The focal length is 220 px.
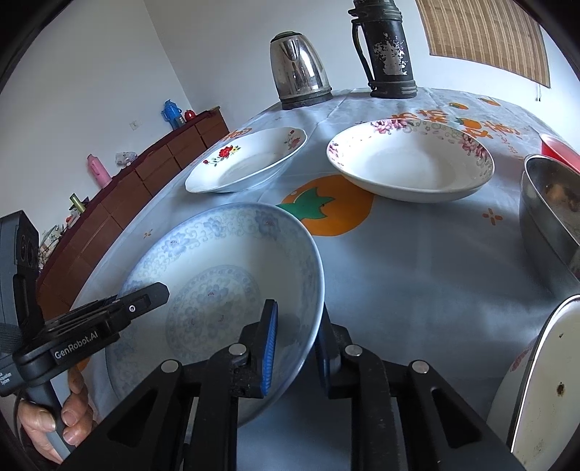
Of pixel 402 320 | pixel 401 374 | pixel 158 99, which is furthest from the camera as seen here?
pixel 158 99

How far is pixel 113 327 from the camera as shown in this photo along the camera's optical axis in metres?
0.106

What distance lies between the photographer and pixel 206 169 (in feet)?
1.016

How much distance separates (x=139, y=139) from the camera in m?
1.722

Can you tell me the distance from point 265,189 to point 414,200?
0.162m

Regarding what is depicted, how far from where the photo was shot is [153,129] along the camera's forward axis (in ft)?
6.016

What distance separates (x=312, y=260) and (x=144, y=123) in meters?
2.632

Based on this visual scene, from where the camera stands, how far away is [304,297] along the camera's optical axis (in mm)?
120

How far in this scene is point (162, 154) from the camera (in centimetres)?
162.5

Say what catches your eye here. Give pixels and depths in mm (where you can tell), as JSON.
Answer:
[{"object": "white enamel dish", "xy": [537, 384]}, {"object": "blue-patterned deep plate", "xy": [225, 268], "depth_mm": 175}, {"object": "dark flask", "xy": [388, 51]}, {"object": "steel kettle", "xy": [301, 69], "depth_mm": 465}, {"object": "red bowl", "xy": [560, 149]}, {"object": "steel bowl", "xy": [547, 214]}]

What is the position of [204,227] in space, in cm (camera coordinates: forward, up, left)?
(18.6, 1.9, 7.7)

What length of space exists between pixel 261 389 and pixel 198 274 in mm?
137

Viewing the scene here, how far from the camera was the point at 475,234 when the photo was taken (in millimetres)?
127

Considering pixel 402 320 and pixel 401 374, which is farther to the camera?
pixel 402 320

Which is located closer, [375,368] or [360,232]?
[375,368]

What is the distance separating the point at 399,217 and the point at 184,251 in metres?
0.186

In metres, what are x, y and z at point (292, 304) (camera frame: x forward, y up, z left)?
(0.130, -0.033, 0.000)

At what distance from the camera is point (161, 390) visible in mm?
53
